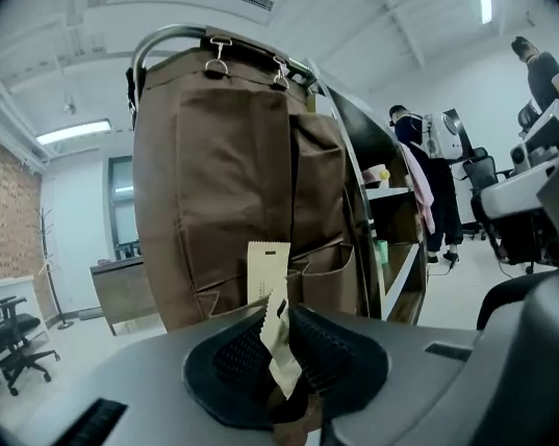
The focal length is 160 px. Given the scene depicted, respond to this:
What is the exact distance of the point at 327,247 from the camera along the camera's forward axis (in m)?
0.237

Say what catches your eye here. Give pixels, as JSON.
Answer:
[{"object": "sachet", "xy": [281, 352]}]

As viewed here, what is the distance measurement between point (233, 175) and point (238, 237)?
0.060 meters

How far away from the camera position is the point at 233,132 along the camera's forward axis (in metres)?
0.131

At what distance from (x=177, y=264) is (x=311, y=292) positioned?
14.4 cm

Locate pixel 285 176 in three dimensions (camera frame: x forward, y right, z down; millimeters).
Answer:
(158, 6, -49)

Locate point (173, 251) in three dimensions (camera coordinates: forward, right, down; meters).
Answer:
(0.127, -0.097, 0.025)

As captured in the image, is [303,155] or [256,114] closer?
[256,114]

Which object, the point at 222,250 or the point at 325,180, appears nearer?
the point at 222,250

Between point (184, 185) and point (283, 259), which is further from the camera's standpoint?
point (283, 259)

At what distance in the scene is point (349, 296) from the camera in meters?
0.199

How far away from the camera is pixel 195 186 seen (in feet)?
0.405

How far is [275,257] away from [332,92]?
372 mm

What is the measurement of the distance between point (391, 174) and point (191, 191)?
1019 mm

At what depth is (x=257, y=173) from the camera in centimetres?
15.1

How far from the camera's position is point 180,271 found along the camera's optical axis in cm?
13.0

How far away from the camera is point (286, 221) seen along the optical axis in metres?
0.176

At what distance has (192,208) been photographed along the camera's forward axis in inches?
4.86
